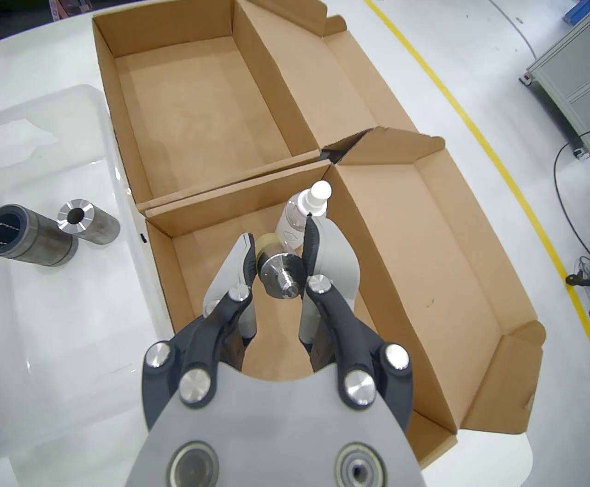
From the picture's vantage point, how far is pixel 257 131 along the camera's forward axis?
0.34 meters

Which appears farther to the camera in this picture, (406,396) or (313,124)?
(313,124)

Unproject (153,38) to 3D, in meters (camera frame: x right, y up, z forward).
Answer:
(-0.217, 0.317, 0.334)

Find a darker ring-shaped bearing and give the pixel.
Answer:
(32, 242)

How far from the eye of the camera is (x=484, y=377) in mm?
252

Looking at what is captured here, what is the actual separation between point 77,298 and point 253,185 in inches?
9.58

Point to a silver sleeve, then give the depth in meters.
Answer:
(89, 222), 0.220 meters

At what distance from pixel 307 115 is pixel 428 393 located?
35.5 cm

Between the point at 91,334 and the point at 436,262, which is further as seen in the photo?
the point at 436,262

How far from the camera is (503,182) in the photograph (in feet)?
4.22

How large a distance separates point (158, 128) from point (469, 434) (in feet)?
2.01

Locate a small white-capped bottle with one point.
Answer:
(301, 215)

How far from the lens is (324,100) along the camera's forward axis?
1.038 ft

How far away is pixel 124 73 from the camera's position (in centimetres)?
32.9

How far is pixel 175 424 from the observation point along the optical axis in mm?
50

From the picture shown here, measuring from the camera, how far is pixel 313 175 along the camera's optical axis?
0.27 m

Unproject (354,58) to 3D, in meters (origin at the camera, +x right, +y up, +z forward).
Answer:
(0.139, 0.363, 0.438)

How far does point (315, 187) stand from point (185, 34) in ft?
1.32

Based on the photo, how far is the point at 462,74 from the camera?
155.0 centimetres

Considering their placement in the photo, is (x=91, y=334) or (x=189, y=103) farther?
(x=189, y=103)
